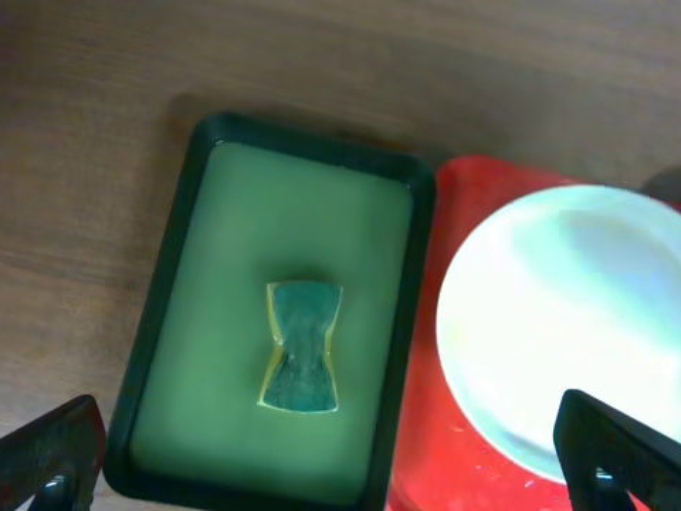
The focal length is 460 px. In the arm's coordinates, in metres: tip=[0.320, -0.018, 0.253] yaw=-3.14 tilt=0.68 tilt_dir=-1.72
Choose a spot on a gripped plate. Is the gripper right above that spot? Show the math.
Gripped plate: at (589, 328)
Going straight down, the gripper lands at: (291, 376)
Error right in the image ≈ 0.182 m
Error up in the image ≈ 0.032 m
Image right, in the arm's axes = (cos(yaw), sin(yaw)) = (cos(-3.14), sin(-3.14)) = (-1.000, -0.002)
Image up, in the arm's axes = (-sin(yaw), cos(yaw)) = (0.002, -1.000)
Move = error right · image right + error up · image up = 0.182 · (-1.000, -0.002) + 0.032 · (0.002, -1.000) = (-0.182, -0.032) m
Target = tip + move = (0.320, -0.018) + (-0.182, -0.032) = (0.138, -0.050) m
Distance to move = √((-0.182)² + (-0.032)²) = 0.185 m
Lined up (within 0.02 m)? 0.185 ≥ 0.02, so no
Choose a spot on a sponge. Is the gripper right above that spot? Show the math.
Sponge: at (301, 348)
Going straight down, the gripper lands at: (291, 376)
Error right in the image ≈ 0.007 m
Error up in the image ≈ 0.020 m
Image right, in the arm's axes = (cos(yaw), sin(yaw)) = (cos(-3.14), sin(-3.14)) = (-1.000, -0.002)
Image up, in the arm's axes = (-sin(yaw), cos(yaw)) = (0.002, -1.000)
Move = error right · image right + error up · image up = 0.007 · (-1.000, -0.002) + 0.020 · (0.002, -1.000) = (-0.007, -0.020) m
Target = tip + move = (0.320, -0.018) + (-0.007, -0.020) = (0.313, -0.038) m
Distance to move = √((-0.007)² + (-0.020)²) = 0.021 m
Lined up (within 0.02 m)? 0.021 ≥ 0.02, so no
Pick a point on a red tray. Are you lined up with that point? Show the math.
Red tray: at (424, 426)
Going straight down, the gripper lands at: (291, 376)
Error right in the image ≈ 0.104 m
Error up in the image ≈ -0.038 m
Image right, in the arm's axes = (cos(yaw), sin(yaw)) = (cos(-3.14), sin(-3.14)) = (-1.000, -0.002)
Image up, in the arm's axes = (-sin(yaw), cos(yaw)) = (0.002, -1.000)
Move = error right · image right + error up · image up = 0.104 · (-1.000, -0.002) + (-0.038) · (0.002, -1.000) = (-0.104, 0.038) m
Target = tip + move = (0.320, -0.018) + (-0.104, 0.038) = (0.216, 0.020) m
Distance to move = √((-0.104)² + 0.038²) = 0.111 m
Lined up (within 0.02 m)? 0.111 ≥ 0.02, so no
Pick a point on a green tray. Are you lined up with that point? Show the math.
Green tray: at (155, 342)
Going straight down, the gripper lands at: (291, 376)
Error right in the image ≈ -0.099 m
Error up in the image ≈ 0.022 m
Image right, in the arm's axes = (cos(yaw), sin(yaw)) = (cos(-3.14), sin(-3.14)) = (-1.000, -0.002)
Image up, in the arm's axes = (-sin(yaw), cos(yaw)) = (0.002, -1.000)
Move = error right · image right + error up · image up = -0.099 · (-1.000, -0.002) + 0.022 · (0.002, -1.000) = (0.099, -0.022) m
Target = tip + move = (0.320, -0.018) + (0.099, -0.022) = (0.419, -0.040) m
Distance to move = √(0.099² + (-0.022)²) = 0.101 m
Lined up (within 0.02 m)? 0.101 ≥ 0.02, so no
